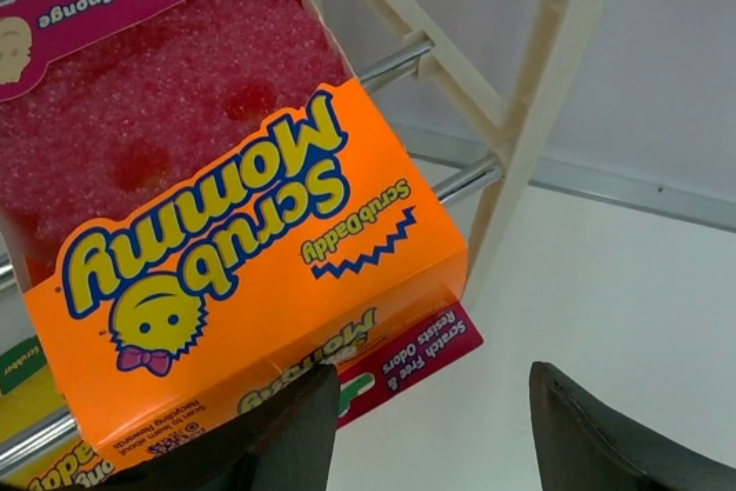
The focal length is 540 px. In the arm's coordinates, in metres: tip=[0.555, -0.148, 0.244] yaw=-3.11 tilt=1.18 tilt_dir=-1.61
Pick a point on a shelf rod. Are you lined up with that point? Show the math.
Shelf rod: at (53, 431)
Spot straight below the gripper: (432, 377)
Offset right in the image ≈ -0.110 m
Offset up in the image ≈ -0.014 m
Image right, in the arm's axes = (cos(yaw), sin(yaw)) = (cos(-3.11), sin(-3.11)) = (-1.000, -0.032)
Image up, in the arm's axes = (-sin(yaw), cos(yaw)) = (0.032, -1.000)
Move = offset right * image right + offset up * image up = -0.110 * (-1.000, -0.032) + (-0.014) * (0.032, -1.000) = (0.110, 0.018) m
Goal = tip + move = (0.555, -0.148) + (0.110, 0.018) = (0.665, -0.130) m
Distance to move = sqrt(0.110^2 + 0.018^2) = 0.111 m
Lined up (within 0.02 m)? 0.111 >= 0.02, so no
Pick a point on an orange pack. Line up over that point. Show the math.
Orange pack: at (306, 246)
Spot straight below the gripper: (432, 377)
Offset right in the image ≈ -0.034 m
Offset up in the image ≈ 0.026 m
Image right, in the arm's axes = (cos(yaw), sin(yaw)) = (cos(-3.11), sin(-3.11)) = (-1.000, -0.032)
Image up, in the arm's axes = (-sin(yaw), cos(yaw)) = (0.032, -1.000)
Move = offset right * image right + offset up * image up = -0.034 * (-1.000, -0.032) + 0.026 * (0.032, -1.000) = (0.035, -0.025) m
Goal = tip + move = (0.555, -0.148) + (0.035, -0.025) = (0.590, -0.173) m
Distance to move = sqrt(0.035^2 + (-0.025)^2) = 0.043 m
Lined up before the move (within 0.02 m)? 0.043 >= 0.02, so no
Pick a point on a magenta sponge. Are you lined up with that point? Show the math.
Magenta sponge: at (133, 113)
Spot straight below the gripper: (432, 377)
Offset right in the image ≈ -0.082 m
Offset up in the image ≈ 0.065 m
Image right, in the arm's axes = (cos(yaw), sin(yaw)) = (cos(-3.11), sin(-3.11)) = (-1.000, -0.032)
Image up, in the arm's axes = (-sin(yaw), cos(yaw)) = (0.032, -1.000)
Move = offset right * image right + offset up * image up = -0.082 * (-1.000, -0.032) + 0.065 * (0.032, -1.000) = (0.084, -0.062) m
Goal = tip + move = (0.555, -0.148) + (0.084, -0.062) = (0.639, -0.210) m
Distance to move = sqrt(0.084^2 + (-0.062)^2) = 0.104 m
Lined up (within 0.02 m)? 0.104 >= 0.02, so no
